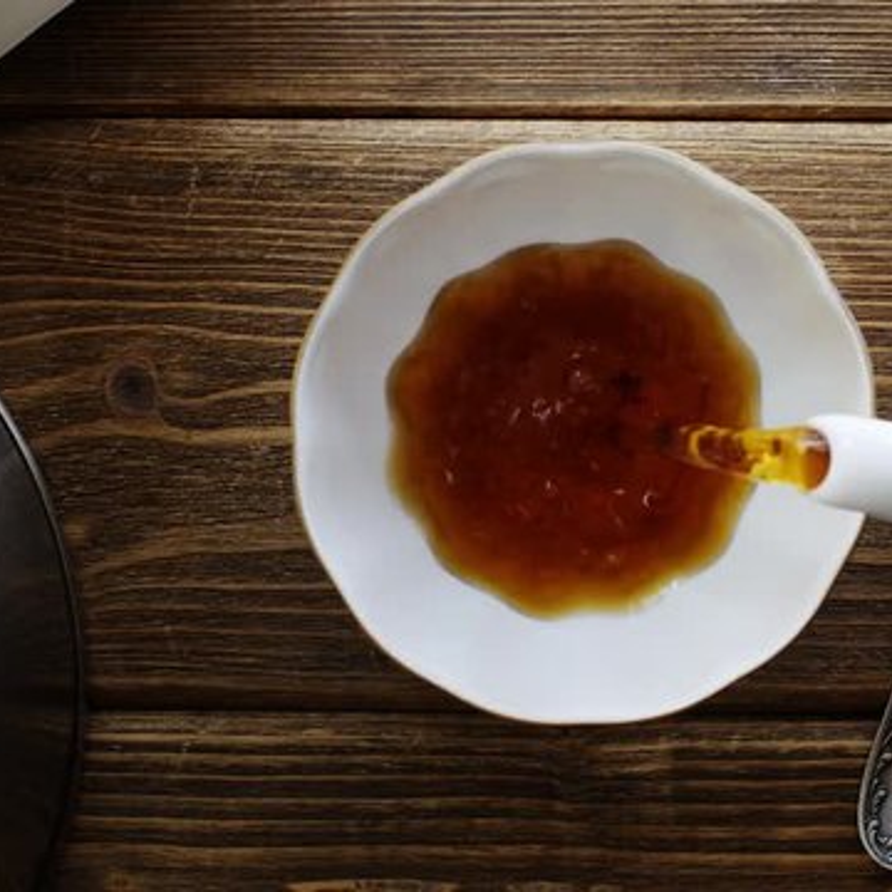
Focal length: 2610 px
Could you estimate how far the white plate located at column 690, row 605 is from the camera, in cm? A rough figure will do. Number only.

52

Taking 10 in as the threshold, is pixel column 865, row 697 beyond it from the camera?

yes

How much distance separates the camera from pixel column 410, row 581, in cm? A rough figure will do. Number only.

52

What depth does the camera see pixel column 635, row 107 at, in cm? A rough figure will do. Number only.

54

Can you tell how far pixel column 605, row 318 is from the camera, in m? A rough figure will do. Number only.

0.53

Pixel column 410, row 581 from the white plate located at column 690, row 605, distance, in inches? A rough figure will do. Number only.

2

